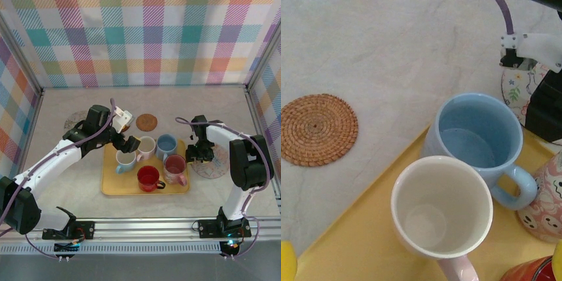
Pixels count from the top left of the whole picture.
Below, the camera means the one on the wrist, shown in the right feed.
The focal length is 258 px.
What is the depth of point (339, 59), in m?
0.39
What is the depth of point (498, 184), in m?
0.32
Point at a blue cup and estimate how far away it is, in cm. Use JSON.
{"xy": [478, 134], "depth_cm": 33.6}
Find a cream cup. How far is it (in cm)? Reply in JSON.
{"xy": [442, 208], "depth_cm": 28.7}
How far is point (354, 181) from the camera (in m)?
0.31
